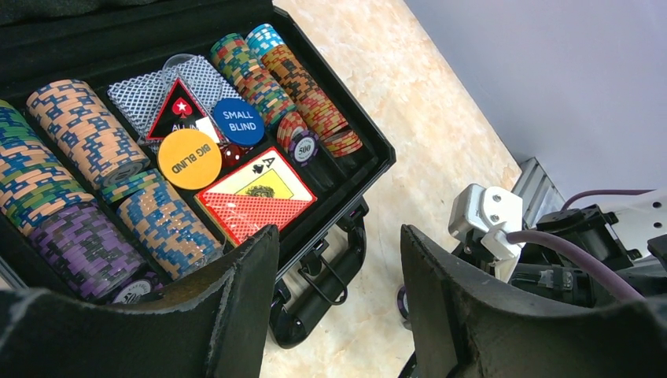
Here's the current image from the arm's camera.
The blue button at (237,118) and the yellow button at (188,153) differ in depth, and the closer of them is the yellow button.
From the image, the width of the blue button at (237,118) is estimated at 5 centimeters.
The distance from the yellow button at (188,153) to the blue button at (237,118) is 6 centimeters.
